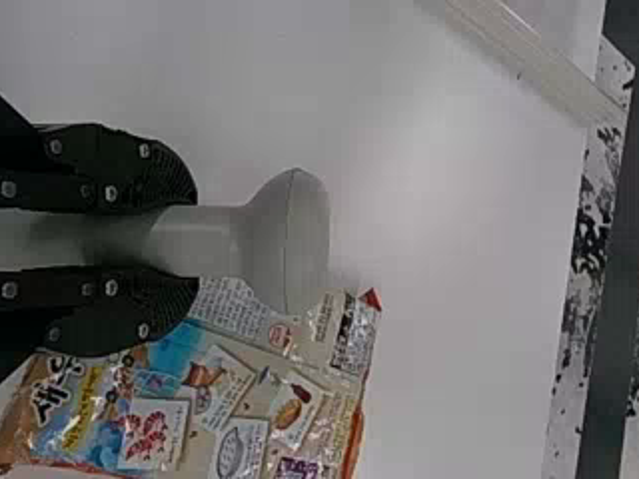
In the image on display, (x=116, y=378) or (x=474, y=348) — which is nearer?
(x=116, y=378)

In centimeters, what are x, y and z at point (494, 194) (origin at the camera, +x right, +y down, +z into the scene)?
(18.4, -4.7, 45.1)

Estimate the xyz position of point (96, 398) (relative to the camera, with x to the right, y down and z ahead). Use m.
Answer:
(-0.114, 0.081, 0.224)

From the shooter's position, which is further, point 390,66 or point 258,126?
point 390,66

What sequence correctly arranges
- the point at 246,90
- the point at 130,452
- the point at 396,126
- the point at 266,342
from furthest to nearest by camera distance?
1. the point at 396,126
2. the point at 246,90
3. the point at 266,342
4. the point at 130,452

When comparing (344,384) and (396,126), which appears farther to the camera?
(396,126)

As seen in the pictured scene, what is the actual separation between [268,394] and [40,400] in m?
0.118

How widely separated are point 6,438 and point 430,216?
1.123ft

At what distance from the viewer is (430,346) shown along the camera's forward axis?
399mm

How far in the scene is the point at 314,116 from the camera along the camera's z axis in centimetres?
35.2

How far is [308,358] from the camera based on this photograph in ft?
0.921

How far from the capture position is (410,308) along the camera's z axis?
0.390 m

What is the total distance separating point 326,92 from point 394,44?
3.70 inches

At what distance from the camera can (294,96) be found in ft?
1.129

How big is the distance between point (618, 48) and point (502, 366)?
89.45 inches

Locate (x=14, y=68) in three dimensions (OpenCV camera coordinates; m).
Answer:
(-0.177, -0.100, 0.255)

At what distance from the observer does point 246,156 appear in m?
0.322

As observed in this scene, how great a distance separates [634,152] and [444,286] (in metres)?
2.208

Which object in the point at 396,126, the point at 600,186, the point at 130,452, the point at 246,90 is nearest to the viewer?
the point at 130,452

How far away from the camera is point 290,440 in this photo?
26.7 cm

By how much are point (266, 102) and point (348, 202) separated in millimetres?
103

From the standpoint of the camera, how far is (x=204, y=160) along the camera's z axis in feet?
1.007

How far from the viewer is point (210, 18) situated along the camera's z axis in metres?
0.313
